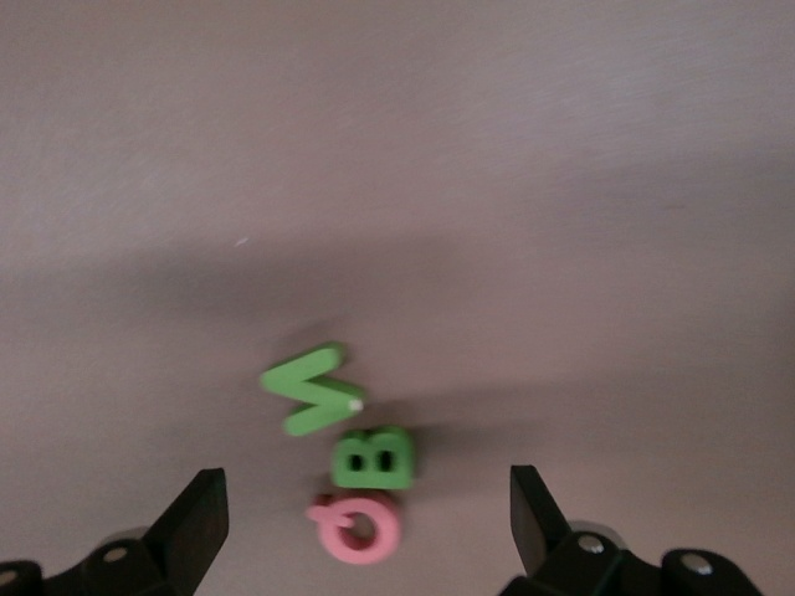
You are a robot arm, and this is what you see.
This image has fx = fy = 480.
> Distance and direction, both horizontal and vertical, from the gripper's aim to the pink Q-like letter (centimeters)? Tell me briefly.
Shift it 1.7cm to the left and 3.2cm down.
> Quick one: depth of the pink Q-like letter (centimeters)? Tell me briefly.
19.9cm, roughly.
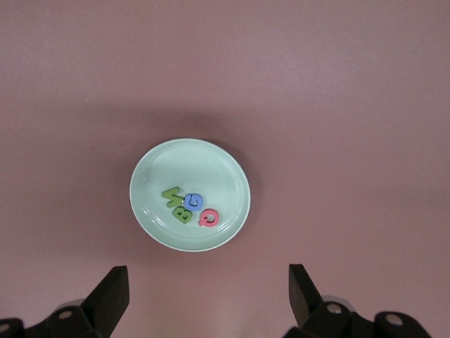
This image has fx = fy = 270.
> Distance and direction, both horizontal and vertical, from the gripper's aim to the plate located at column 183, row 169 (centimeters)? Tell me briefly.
Shift it 5.7cm to the left and 2.7cm up.
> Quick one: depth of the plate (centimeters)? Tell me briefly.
45.4cm, roughly.
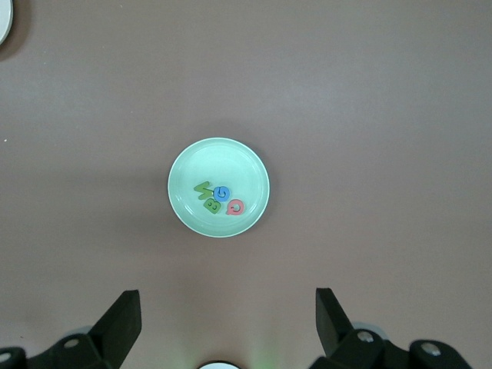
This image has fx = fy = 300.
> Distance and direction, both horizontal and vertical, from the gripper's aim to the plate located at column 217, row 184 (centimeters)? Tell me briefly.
Shift it 4.5cm to the left and 1.2cm up.
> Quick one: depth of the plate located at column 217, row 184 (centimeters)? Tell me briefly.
60.0cm, roughly.
